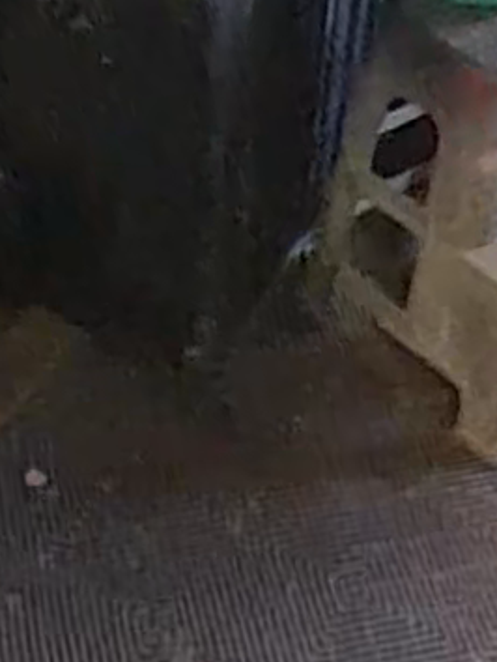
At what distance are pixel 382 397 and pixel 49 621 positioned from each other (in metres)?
0.621

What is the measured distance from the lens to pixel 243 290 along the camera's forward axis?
211.2 cm

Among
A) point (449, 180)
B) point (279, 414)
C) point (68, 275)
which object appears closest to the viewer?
point (449, 180)

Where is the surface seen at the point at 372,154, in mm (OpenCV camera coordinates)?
(203, -289, 2040)

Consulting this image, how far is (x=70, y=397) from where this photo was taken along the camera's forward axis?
2.027 metres

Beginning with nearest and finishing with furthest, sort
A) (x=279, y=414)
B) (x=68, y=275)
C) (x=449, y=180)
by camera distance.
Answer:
(x=449, y=180) → (x=279, y=414) → (x=68, y=275)

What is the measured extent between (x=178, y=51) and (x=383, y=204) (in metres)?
0.478

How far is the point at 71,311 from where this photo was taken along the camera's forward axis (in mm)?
2184

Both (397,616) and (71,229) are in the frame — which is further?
(71,229)

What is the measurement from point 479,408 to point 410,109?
0.488 m

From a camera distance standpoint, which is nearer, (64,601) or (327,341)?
(64,601)

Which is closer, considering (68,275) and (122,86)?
(122,86)

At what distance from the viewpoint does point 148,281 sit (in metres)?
2.174

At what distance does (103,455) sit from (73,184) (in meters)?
0.460

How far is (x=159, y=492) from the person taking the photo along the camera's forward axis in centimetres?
191.9

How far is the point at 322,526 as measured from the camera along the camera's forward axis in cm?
189.6

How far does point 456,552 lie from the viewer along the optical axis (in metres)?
1.871

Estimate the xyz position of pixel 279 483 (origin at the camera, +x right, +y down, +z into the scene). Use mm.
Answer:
(48, 236, 1939)

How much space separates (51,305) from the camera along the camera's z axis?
7.197 feet

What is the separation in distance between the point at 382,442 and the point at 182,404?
0.323 m

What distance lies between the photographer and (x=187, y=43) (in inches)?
69.95

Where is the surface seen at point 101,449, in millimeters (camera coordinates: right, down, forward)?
(-230, 186, 1952)

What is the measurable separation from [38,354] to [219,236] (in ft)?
1.269
